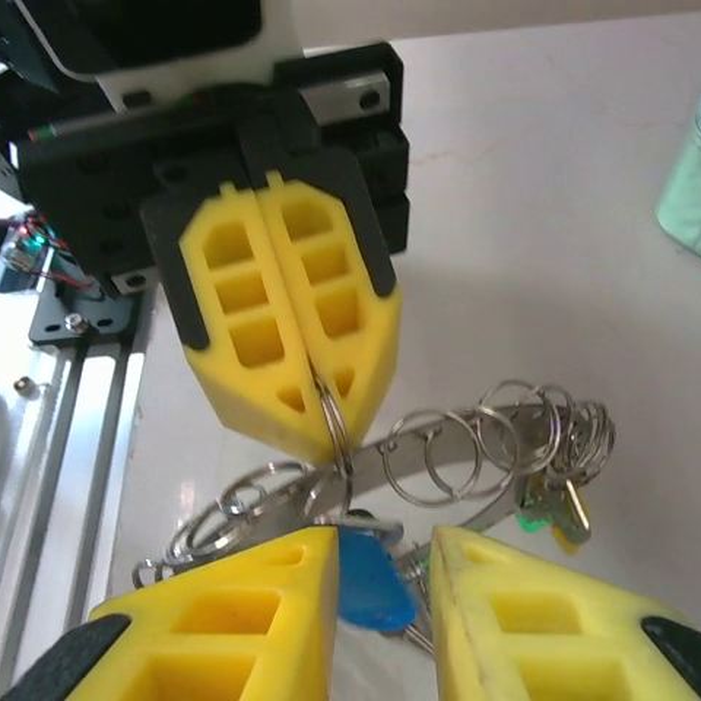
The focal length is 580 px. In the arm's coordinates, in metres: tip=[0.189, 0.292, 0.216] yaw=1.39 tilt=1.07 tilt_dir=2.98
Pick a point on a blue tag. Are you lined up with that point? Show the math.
Blue tag: pixel (373, 584)
Where the gripper would land if lowered straight down: (388, 605)
Gap right in the image: about -0.003 m
Gap up in the image: about 0.004 m
Image right, in the arm's axes = (cos(yaw), sin(yaw)) = (cos(1.39), sin(1.39)) = (0.180, 0.984)
Image up, in the arm's axes = (-sin(yaw), cos(yaw)) = (-0.984, 0.180)
Move = gap right * image right + gap up * image up = -0.003 * (0.180, 0.984) + 0.004 * (-0.984, 0.180) = (-0.004, -0.002) m
Goal = tip + move = (0.189, 0.292) + (-0.004, -0.002) = (0.185, 0.290) m
Distance to move = sqrt((-0.004)^2 + (-0.002)^2) = 0.004 m
Lined up (within 0.02 m)? 0.004 < 0.02, so yes
